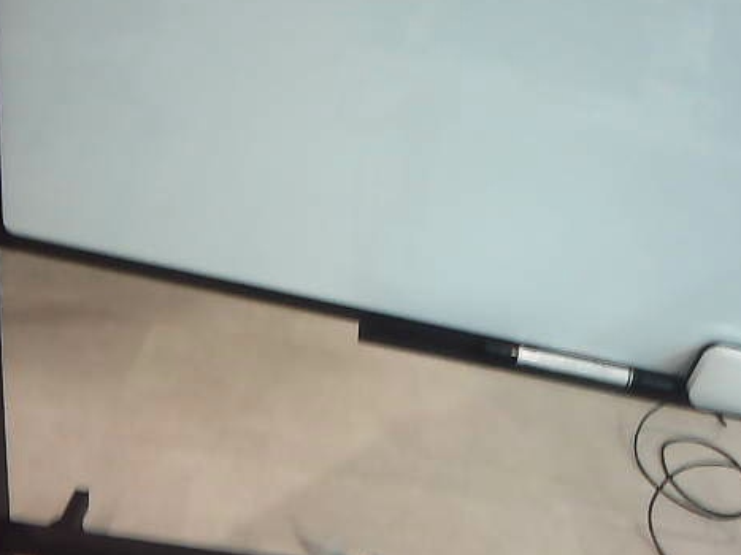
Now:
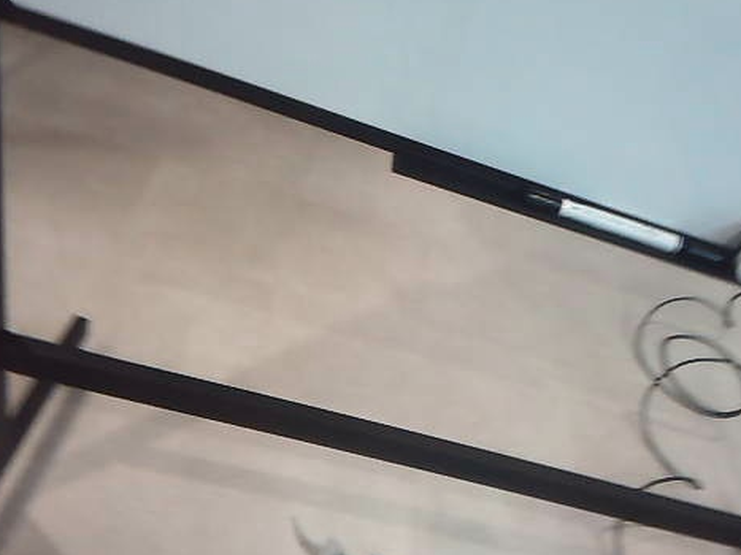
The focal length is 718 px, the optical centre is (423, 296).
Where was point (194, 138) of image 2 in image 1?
[185, 297]
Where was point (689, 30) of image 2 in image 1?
[604, 197]
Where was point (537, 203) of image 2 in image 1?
[496, 355]
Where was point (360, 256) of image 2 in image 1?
[353, 393]
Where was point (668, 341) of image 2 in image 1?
[665, 447]
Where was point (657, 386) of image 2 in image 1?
[661, 493]
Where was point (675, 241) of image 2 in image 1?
[627, 375]
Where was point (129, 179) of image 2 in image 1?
[124, 345]
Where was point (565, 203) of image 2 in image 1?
[521, 352]
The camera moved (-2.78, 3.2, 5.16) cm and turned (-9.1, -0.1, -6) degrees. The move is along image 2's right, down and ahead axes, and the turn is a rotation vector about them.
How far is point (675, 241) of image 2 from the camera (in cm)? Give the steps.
Match in image 1: (627, 375)
Lens distortion: small
With the camera's turn undone = (627, 375) rotated by (9.1, 0.1, 6) degrees = (624, 282)
Disparity in x = 624 - 675 = -51 px
Pixels from centre = 624 - 423 = 201 px
Depth = (focal length × move right - pixels from centre × move ahead) / disparity = (718 × (-2.78) - 201 × 5.16) / (-51) = (-1996.04 - 1037.16) / (-51) = -3033.2 / (-51) = 59.5 cm
